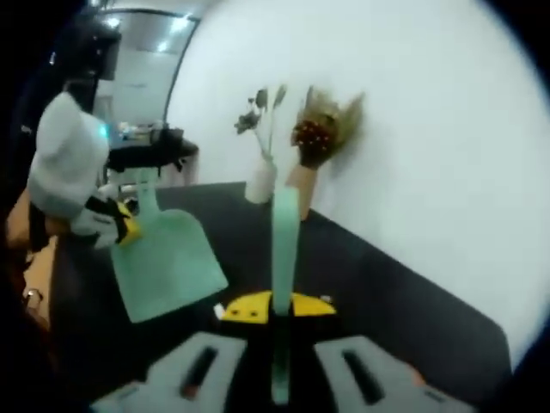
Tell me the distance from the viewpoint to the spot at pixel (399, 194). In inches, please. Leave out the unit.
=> 15.6
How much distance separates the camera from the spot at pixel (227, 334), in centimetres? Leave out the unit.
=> 6.3
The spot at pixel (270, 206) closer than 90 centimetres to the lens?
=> Yes
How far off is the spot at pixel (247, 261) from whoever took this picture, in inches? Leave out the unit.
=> 11.1
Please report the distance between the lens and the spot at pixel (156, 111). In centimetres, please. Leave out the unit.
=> 153.4
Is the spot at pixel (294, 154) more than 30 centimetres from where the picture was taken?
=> Yes
